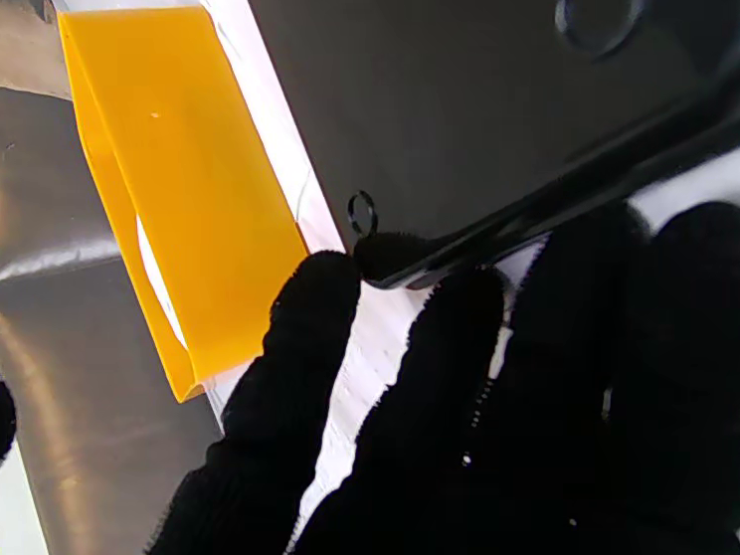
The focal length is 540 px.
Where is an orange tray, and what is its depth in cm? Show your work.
Pixel: (189, 208)
Edges: (132, 203), (263, 148)
Size in the image = √((263 - 132)² + (203 - 148)²) = 142 px
Actual size ≈ 5.9 cm
Depth = focal length · actual size / size in the image = 540 · 5.9 / 142 = 22.4 cm
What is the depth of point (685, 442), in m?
0.085
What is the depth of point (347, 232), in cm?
19.4
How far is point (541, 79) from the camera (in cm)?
10.3
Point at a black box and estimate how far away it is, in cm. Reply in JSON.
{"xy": [467, 87], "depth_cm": 12.2}
